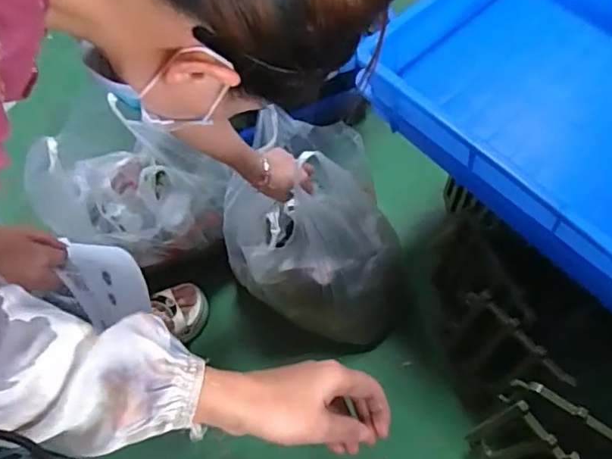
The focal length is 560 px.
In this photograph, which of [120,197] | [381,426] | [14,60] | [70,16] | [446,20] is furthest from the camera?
[120,197]

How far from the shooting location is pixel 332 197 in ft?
2.955

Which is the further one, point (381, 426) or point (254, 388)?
point (381, 426)

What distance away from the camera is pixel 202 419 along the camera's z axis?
397 millimetres

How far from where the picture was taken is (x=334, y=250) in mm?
938

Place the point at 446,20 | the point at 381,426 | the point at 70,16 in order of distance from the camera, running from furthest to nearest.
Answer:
the point at 446,20, the point at 381,426, the point at 70,16

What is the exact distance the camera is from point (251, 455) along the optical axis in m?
1.063

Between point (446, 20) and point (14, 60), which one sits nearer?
point (14, 60)

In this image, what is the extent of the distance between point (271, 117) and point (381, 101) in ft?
0.631

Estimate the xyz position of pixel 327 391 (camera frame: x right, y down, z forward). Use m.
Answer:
(0.017, 0.124, 0.416)

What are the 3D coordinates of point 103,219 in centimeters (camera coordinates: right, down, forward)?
(-33.1, -1.2, 98.4)

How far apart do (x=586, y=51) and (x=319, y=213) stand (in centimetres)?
47.1

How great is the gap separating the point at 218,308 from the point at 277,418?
2.518 feet

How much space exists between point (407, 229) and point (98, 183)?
0.588m

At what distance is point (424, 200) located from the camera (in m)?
1.239

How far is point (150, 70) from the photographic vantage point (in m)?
0.428

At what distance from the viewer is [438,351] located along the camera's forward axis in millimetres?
1041

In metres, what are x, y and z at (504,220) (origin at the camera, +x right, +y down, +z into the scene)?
(0.285, -0.012, 0.780)

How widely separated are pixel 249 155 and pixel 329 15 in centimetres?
45.8

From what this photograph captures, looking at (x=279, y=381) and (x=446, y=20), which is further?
(x=446, y=20)

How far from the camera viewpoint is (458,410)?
1.024 meters

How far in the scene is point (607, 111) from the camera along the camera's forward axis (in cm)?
79.6

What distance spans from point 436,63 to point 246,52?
20.90 inches
